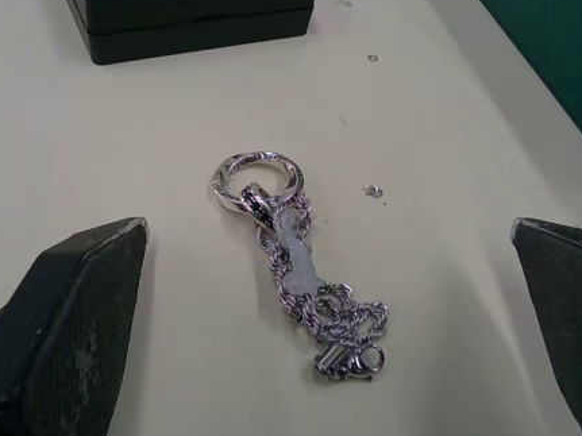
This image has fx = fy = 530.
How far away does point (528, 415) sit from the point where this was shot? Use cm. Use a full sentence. The camera is separated from point (528, 415) by 10.1 centimetres.
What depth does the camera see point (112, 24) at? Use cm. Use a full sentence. From the lens, point (112, 24) is about 13.9 centimetres away.
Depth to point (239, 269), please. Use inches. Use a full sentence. In this image, the depth of point (239, 269) is roughly 4.5 inches.
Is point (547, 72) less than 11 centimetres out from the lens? no
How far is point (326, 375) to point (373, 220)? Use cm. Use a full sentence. Going straight from point (326, 375) to point (373, 220) covers 4.2 centimetres.
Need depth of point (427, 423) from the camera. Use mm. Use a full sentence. From the viewpoint of this photo, point (427, 423) is 99 millimetres away.
